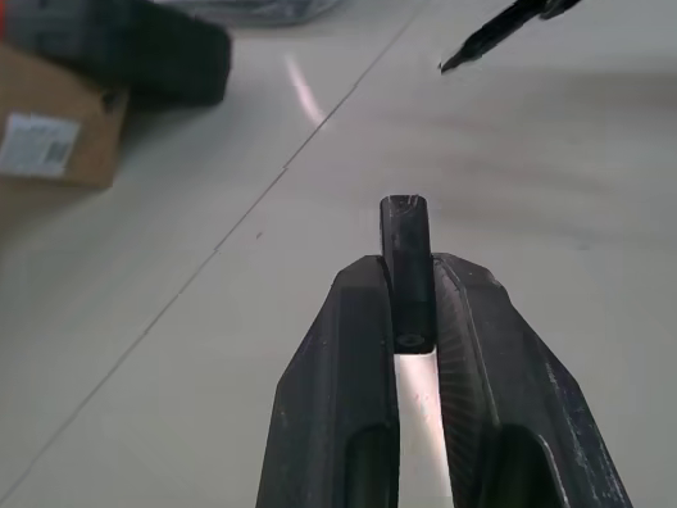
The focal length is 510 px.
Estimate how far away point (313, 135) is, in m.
0.382
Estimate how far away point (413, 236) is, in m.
0.098
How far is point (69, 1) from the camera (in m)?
0.359
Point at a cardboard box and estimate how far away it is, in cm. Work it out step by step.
Location: (28, 100)
Endpoints: (16, 176), (39, 58)
Span in the image = √((39 − 16)² + (176 − 58)²) = 120 px
Actual span ≈ 8.0 cm
Distance = focal length × actual span / span in the image = 510 × 8.0 / 120 = 34.0 cm
